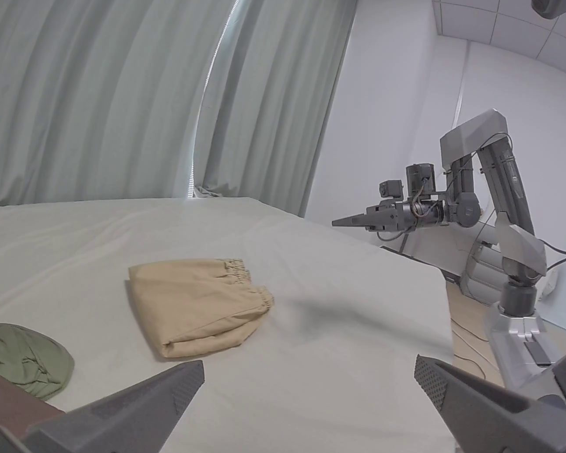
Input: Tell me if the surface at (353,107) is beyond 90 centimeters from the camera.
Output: Yes.
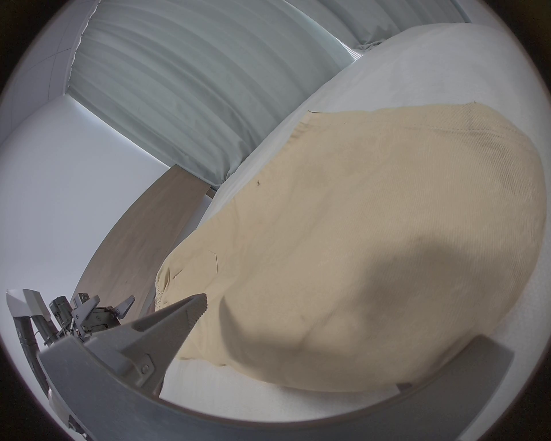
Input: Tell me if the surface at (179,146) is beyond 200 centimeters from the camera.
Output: No.
